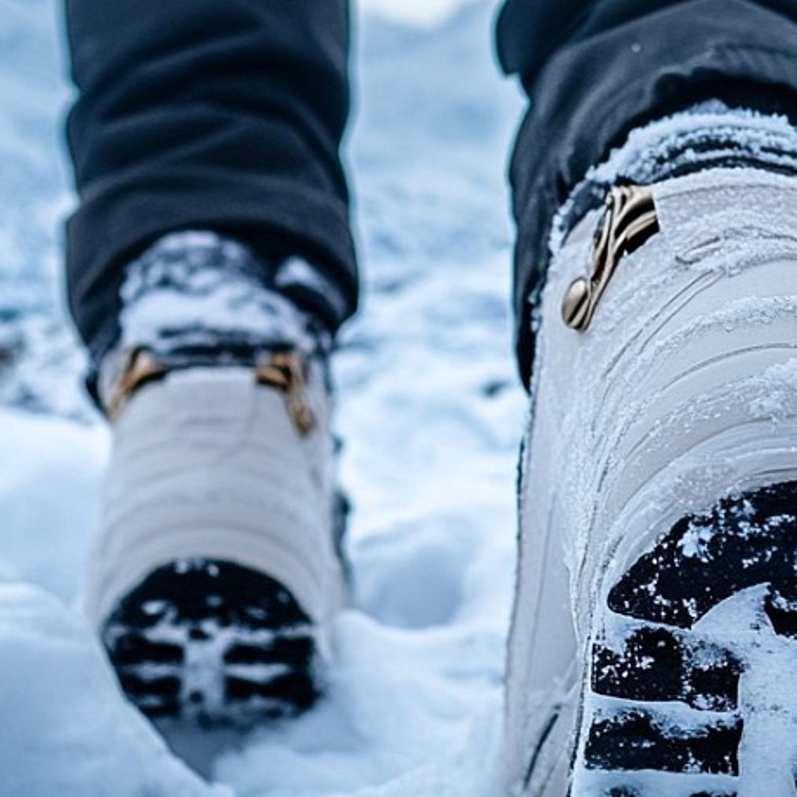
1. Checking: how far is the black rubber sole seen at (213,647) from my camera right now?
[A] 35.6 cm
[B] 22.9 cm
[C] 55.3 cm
[C]
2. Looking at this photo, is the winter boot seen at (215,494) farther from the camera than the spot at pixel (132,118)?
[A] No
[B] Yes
[A]
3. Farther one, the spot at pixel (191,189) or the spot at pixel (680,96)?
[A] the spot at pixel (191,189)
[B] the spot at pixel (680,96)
[A]
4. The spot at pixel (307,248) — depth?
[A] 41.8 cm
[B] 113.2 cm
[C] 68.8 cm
[C]
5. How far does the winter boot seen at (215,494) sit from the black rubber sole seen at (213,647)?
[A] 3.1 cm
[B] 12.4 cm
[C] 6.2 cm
[C]
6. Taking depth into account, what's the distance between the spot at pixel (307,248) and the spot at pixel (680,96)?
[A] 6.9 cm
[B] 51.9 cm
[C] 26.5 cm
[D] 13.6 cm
[C]
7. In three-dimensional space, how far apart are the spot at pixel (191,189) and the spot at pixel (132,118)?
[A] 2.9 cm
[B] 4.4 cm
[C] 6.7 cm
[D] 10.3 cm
[C]
